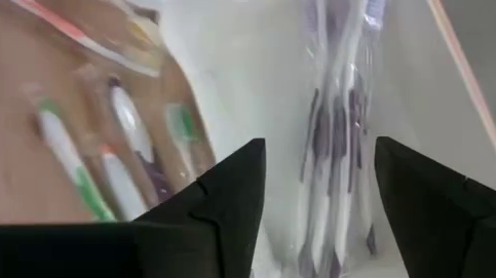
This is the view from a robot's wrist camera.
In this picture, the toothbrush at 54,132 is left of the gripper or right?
left
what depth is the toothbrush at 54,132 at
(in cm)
23.4
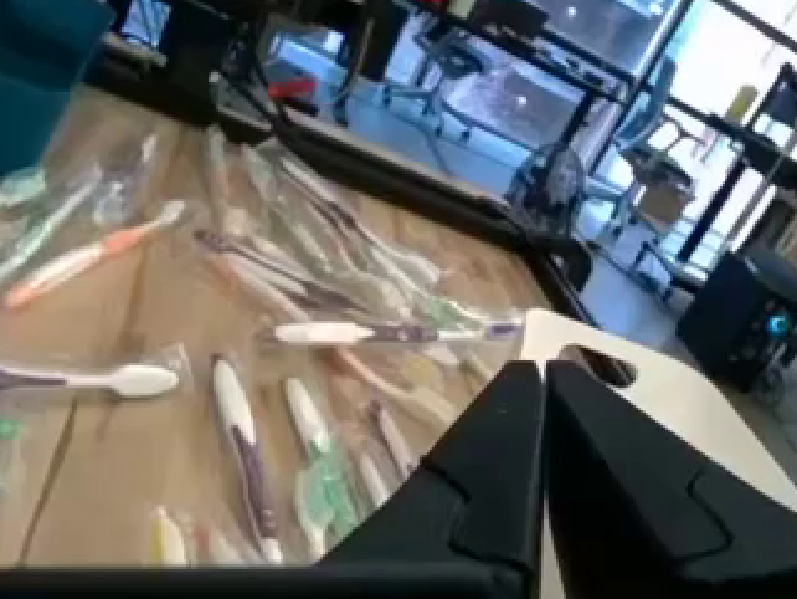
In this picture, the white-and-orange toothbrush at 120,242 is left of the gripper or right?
left
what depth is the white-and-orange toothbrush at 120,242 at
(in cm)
44.8
